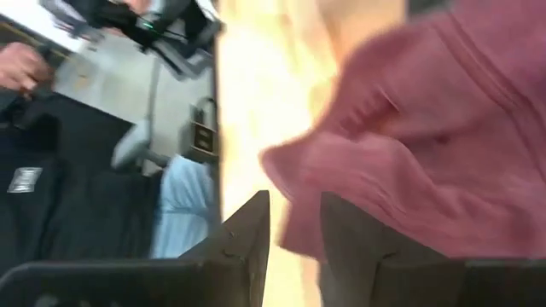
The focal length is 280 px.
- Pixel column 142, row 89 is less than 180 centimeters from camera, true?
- Nope.
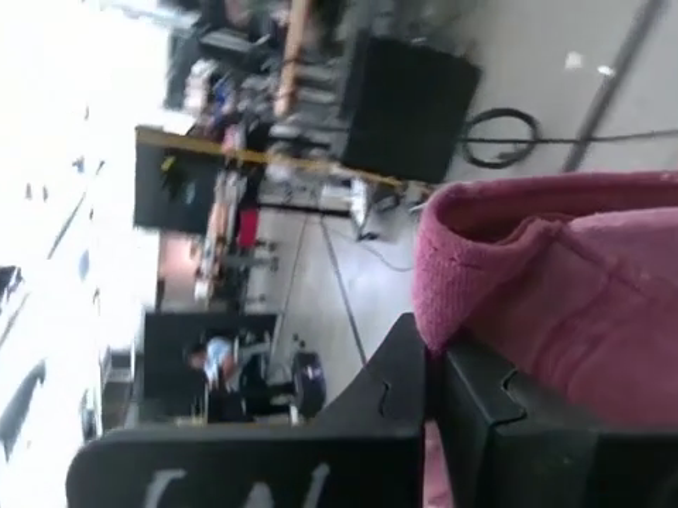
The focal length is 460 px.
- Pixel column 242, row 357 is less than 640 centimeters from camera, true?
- Yep.
